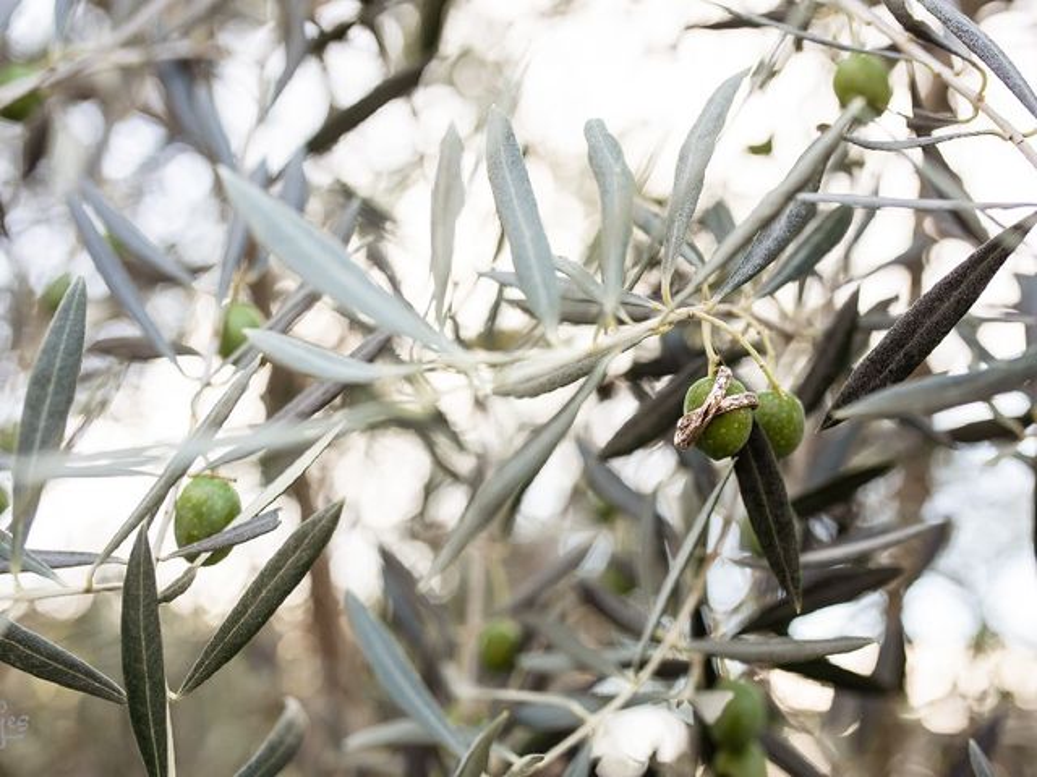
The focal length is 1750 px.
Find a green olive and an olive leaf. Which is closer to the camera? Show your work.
Green olive: pixel (204, 512), depth: about 40.7 cm
Olive leaf: pixel (47, 411), depth: about 34.8 cm
Compare the depths: 34.8 < 40.7
Answer: olive leaf
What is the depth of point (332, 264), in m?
0.335
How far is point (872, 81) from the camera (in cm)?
45.4
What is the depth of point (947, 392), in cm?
32.1
